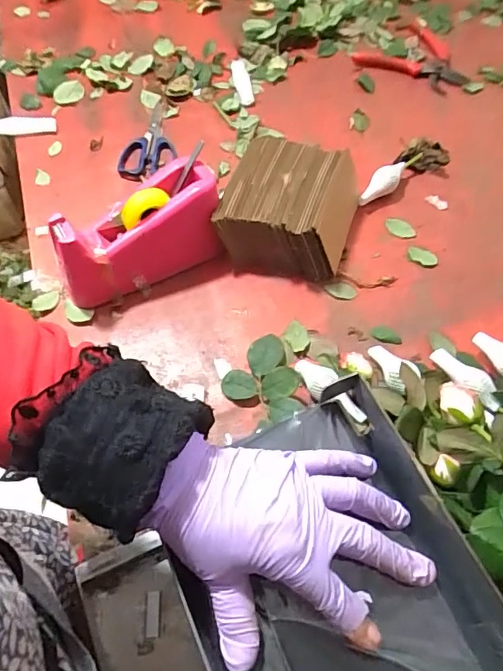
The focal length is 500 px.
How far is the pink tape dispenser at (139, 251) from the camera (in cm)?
58.6
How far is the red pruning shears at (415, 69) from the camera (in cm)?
81.9
